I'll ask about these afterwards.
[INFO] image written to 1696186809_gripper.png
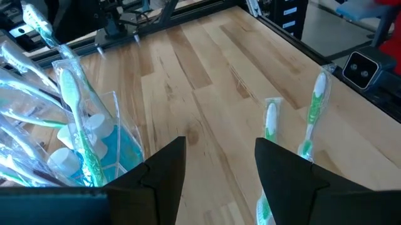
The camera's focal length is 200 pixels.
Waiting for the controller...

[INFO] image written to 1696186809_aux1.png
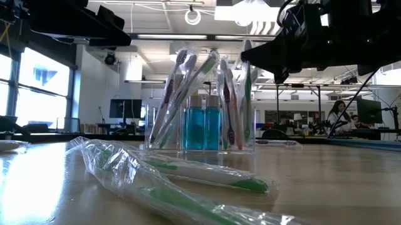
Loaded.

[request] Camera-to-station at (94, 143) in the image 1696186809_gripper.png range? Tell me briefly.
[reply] Roughly 8 in.
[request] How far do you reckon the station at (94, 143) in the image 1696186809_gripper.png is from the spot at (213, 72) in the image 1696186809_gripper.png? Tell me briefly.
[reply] I get 10 in.
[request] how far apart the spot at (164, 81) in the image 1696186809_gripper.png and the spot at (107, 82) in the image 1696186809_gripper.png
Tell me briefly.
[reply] Looks like 6 in.
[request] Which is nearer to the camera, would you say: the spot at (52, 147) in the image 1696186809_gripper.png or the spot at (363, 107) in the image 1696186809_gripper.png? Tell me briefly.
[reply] Closer: the spot at (363, 107) in the image 1696186809_gripper.png
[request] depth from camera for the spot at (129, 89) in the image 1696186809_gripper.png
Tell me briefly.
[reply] Looks like 16 in.
